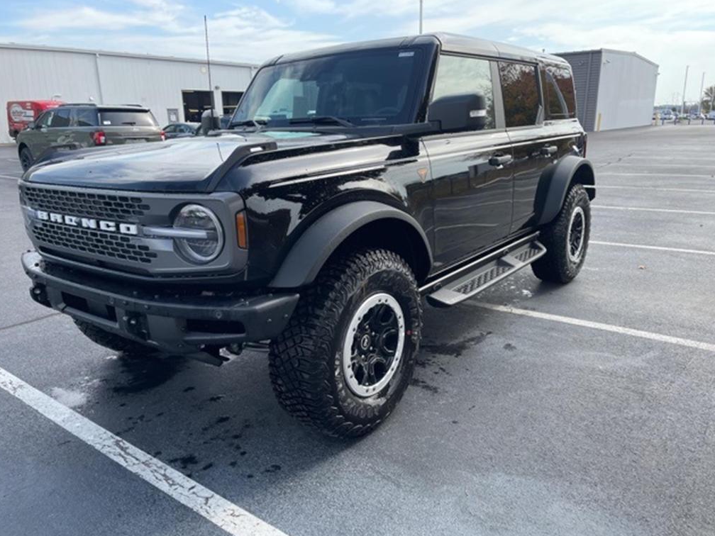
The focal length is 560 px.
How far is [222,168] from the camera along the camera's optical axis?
229 cm

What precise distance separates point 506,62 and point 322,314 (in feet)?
9.21

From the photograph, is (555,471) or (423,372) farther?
(423,372)

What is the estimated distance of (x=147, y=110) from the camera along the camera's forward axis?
12994 millimetres

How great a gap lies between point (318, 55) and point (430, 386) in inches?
91.8

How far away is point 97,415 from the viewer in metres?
3.11

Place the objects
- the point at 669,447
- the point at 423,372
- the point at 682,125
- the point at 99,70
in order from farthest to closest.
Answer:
the point at 682,125 → the point at 99,70 → the point at 423,372 → the point at 669,447

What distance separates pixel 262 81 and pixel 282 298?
2.45m

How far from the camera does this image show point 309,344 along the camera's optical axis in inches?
98.0

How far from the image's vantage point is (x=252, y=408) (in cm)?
318

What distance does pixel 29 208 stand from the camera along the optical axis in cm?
306

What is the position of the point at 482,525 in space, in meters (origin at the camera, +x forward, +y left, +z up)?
(2.21, -0.49, -1.01)

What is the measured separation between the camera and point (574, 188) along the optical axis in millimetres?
5167

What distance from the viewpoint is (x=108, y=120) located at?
40.3 feet

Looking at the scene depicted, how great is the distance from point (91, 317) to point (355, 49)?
231 centimetres

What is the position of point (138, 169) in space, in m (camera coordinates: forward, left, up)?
(2.51, 0.98, 0.44)

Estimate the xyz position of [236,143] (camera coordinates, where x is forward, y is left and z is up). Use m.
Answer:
(3.00, 0.65, 0.67)

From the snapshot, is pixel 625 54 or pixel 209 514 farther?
pixel 625 54

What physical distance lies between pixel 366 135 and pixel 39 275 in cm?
190

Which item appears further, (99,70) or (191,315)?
(99,70)

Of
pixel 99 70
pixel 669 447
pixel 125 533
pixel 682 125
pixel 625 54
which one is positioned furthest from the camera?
pixel 682 125

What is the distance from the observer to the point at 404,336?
3039mm

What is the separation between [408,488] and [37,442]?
1.90 metres
